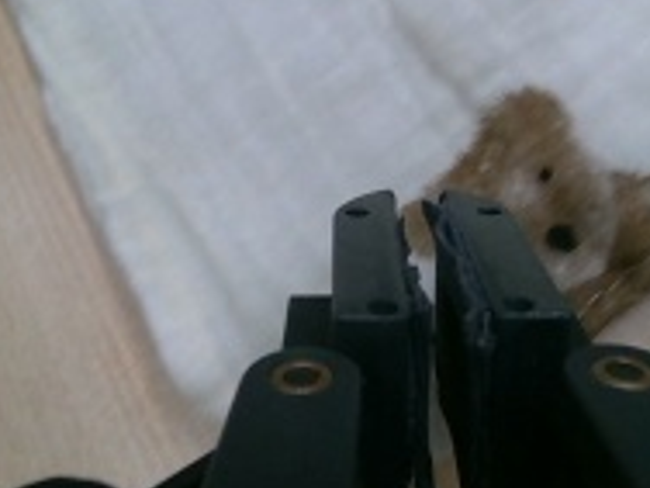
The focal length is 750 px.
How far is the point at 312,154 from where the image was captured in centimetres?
13.4

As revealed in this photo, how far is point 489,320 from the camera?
7.4 cm

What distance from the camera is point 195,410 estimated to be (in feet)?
0.398

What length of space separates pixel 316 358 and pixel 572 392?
0.076ft

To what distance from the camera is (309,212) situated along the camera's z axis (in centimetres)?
13.0

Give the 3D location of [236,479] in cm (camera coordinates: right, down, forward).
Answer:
(-0.6, 1.7, 5.6)

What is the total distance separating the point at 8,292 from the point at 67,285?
1.1 centimetres

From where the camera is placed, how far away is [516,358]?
72 millimetres

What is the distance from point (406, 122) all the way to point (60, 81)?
68 mm

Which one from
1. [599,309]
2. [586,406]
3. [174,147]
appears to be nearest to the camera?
[586,406]

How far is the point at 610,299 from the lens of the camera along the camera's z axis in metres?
0.117

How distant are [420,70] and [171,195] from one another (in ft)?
0.166

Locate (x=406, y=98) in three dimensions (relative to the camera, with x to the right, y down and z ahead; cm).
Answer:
(1.5, -2.6, 13.5)

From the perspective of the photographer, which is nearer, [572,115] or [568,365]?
[568,365]

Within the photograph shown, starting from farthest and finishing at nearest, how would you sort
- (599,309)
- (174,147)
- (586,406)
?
1. (174,147)
2. (599,309)
3. (586,406)

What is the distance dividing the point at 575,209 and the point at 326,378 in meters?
0.071

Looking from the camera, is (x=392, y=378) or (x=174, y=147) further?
(x=174, y=147)

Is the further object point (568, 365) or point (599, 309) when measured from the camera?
point (599, 309)

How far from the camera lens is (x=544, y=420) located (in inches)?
2.86

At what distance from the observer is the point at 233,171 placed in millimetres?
135

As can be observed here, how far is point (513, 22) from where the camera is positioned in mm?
138

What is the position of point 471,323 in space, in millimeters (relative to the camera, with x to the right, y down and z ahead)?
(15, 8, 76)
